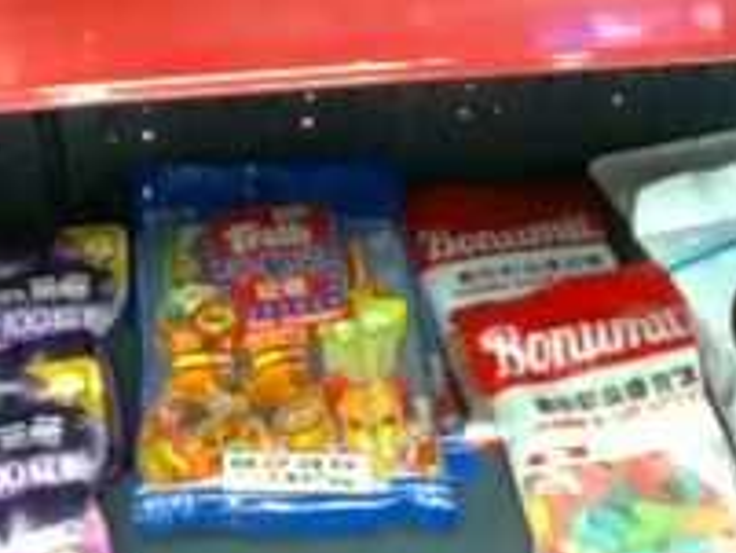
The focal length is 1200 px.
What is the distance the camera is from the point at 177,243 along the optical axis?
2.268 ft

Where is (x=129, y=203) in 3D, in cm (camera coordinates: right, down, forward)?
(-14.6, -4.5, 72.4)

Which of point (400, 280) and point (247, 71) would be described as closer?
point (247, 71)

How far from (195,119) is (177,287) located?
11.6 cm

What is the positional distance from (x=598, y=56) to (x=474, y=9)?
35 mm

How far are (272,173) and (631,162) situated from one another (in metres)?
0.219

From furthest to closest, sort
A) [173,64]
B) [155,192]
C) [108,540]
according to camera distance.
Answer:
[155,192]
[108,540]
[173,64]

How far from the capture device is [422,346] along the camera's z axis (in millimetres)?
674

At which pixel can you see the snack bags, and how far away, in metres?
(287,349), 0.655 metres

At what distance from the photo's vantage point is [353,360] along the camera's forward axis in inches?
25.82

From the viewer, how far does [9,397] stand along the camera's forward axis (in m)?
0.646

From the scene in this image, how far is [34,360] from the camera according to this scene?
26.06 inches

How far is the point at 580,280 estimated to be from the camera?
2.282 ft

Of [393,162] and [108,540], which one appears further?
[393,162]

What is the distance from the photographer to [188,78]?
0.275 m

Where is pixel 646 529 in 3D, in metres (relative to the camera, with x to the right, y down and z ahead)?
(0.138, 0.127, 0.634)

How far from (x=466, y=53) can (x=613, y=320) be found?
408 millimetres

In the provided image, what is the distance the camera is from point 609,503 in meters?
0.637
